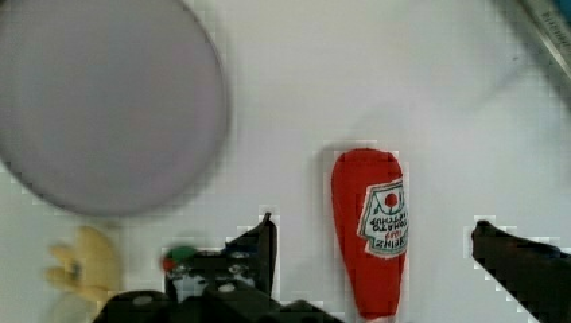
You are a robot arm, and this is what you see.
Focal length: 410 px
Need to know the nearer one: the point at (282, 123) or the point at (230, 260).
the point at (230, 260)
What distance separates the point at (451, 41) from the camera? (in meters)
about 0.412 meters
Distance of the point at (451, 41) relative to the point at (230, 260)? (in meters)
about 0.370 meters
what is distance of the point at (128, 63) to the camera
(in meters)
about 0.381 meters
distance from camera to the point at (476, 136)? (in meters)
about 0.420 meters
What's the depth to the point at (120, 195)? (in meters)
about 0.399 meters
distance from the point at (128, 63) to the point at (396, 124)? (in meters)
about 0.262 meters
